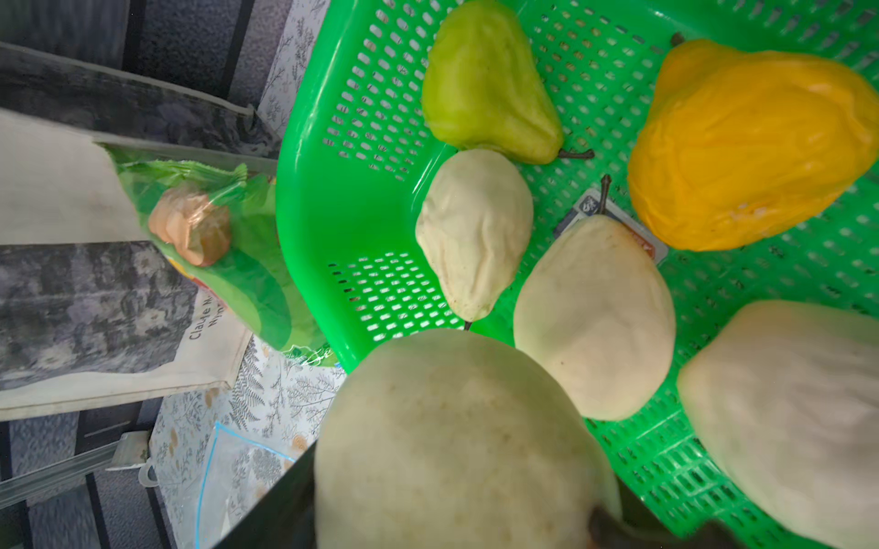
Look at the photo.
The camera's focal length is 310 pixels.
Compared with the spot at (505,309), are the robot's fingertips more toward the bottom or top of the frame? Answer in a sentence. The robot's fingertips are closer to the bottom edge than the spot at (505,309).
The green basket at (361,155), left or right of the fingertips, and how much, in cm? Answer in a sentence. The left-right offset of the green basket at (361,155) with respect to the end effector is 6.0 cm to the left.
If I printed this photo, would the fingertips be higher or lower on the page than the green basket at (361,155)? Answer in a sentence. In the photo, the fingertips appear lower than the green basket at (361,155).
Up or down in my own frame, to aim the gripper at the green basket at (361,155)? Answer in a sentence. For pointing at the green basket at (361,155), the required vertical shift in the gripper frame is up.
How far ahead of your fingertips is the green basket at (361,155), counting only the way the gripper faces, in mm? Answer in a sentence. In the pointing direction, the distance still to close between the jaws and the green basket at (361,155) is 166 mm.
